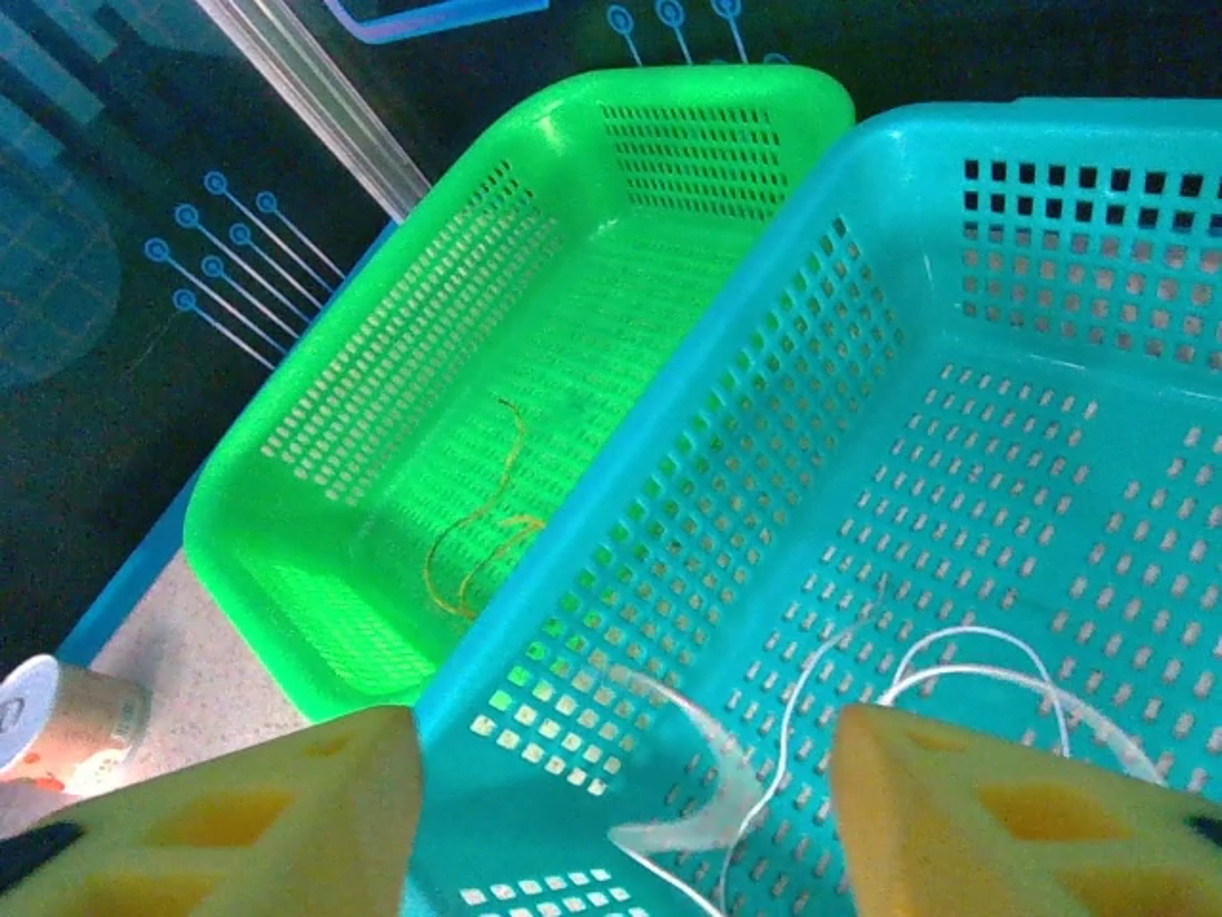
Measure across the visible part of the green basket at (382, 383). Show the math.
Actual span ~ 37.2 cm
Edges: (255, 652), (700, 67)
Apparent span = sqrt((700 - 255)**2 + (652 - 67)**2) = 735 px
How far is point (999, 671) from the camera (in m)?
0.271
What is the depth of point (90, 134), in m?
0.539
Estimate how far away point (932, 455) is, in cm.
33.0
